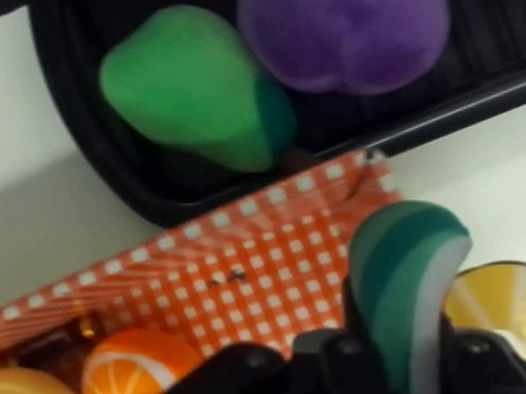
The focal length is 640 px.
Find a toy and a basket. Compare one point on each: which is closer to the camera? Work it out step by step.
Toy: pixel (343, 13), depth ≈ 23.5 cm
Basket: pixel (230, 281), depth ≈ 32.3 cm
Comparison: 23.5 < 32.3
Answer: toy
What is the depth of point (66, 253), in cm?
33.6
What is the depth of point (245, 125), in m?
0.259
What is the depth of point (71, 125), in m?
0.293
